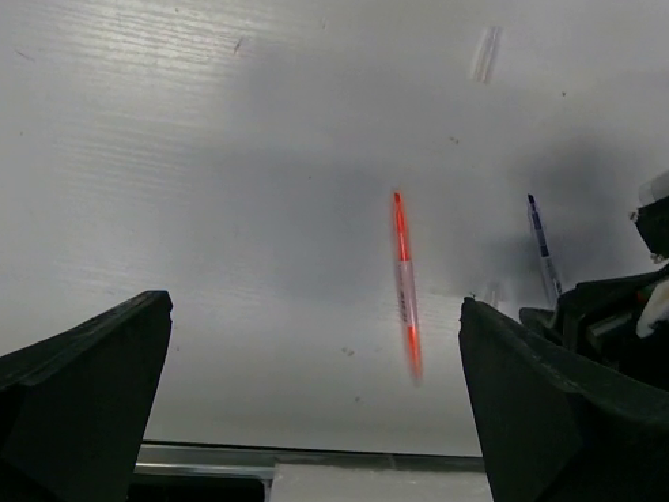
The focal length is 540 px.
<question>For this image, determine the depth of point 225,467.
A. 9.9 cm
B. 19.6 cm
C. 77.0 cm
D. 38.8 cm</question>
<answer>D. 38.8 cm</answer>
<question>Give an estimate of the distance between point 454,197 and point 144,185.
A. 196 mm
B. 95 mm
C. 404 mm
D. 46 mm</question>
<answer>A. 196 mm</answer>
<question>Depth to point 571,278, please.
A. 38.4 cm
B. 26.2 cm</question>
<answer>A. 38.4 cm</answer>
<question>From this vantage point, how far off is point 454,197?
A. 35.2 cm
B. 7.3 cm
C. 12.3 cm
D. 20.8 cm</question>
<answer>A. 35.2 cm</answer>
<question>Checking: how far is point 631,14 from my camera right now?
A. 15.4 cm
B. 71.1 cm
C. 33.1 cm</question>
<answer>C. 33.1 cm</answer>
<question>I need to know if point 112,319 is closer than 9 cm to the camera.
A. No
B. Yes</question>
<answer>A. No</answer>
